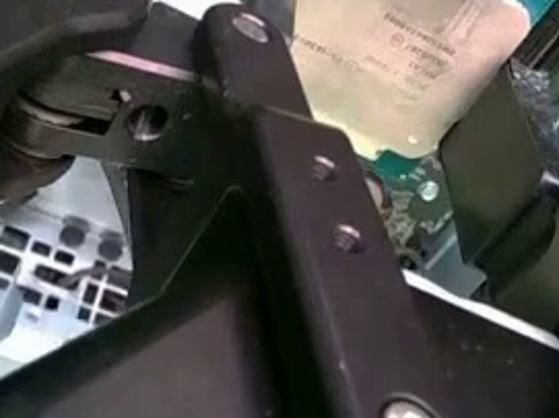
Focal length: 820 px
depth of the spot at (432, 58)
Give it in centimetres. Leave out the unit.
14.5
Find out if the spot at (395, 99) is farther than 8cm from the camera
yes
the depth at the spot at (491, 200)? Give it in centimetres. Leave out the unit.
13.6
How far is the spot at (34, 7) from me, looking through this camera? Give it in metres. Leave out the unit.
0.093
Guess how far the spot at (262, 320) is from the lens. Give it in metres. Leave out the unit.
0.076
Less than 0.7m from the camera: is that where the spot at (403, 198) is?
yes
